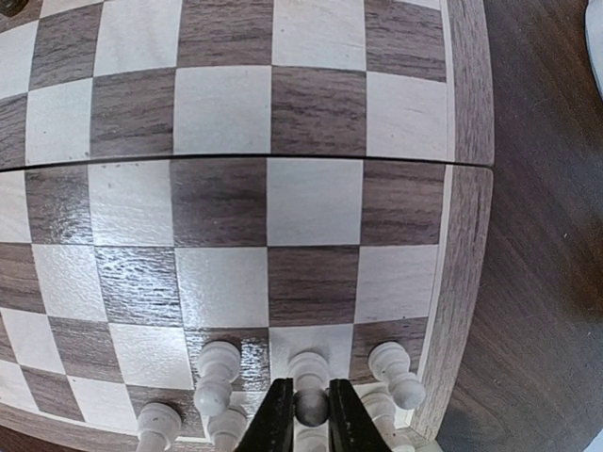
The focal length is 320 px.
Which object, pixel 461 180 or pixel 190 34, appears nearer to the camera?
pixel 190 34

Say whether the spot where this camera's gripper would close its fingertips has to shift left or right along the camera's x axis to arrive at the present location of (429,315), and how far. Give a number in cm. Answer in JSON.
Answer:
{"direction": "right", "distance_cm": 4.6}

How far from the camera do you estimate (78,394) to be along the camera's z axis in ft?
0.341

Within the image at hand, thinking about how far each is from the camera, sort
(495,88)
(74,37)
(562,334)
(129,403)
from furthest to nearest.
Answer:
(562,334) > (495,88) > (129,403) > (74,37)

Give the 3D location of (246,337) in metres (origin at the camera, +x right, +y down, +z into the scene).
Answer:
(-0.021, 0.041, 0.107)

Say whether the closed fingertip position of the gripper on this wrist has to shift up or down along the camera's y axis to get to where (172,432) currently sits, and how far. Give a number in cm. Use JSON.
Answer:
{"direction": "down", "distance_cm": 2.9}

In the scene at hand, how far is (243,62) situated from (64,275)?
0.099 meters

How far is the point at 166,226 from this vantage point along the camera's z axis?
0.096 metres

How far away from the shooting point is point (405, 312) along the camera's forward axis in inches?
4.47

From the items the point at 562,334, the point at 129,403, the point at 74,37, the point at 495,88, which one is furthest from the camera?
the point at 562,334

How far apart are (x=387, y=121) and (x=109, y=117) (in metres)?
0.092

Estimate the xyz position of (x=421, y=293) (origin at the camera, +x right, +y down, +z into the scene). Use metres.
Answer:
(0.043, 0.026, 0.113)

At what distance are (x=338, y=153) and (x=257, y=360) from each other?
7.8cm

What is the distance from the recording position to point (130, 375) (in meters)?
0.105

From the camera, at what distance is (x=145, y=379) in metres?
0.106

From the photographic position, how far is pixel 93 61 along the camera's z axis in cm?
8.2

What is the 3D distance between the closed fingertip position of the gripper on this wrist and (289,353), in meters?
0.021

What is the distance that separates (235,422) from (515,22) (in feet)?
0.772

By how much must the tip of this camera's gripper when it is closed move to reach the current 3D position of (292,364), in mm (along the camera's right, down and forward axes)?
(-7, -3, 17)

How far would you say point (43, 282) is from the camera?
9.3 cm

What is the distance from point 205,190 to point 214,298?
3.6 centimetres

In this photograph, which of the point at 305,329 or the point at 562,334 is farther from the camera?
the point at 562,334

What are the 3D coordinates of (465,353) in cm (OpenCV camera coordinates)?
(9.0, 7.3, 15.4)

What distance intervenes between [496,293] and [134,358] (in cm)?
17.5

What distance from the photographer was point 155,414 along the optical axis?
102mm

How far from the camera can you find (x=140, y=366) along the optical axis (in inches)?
4.12
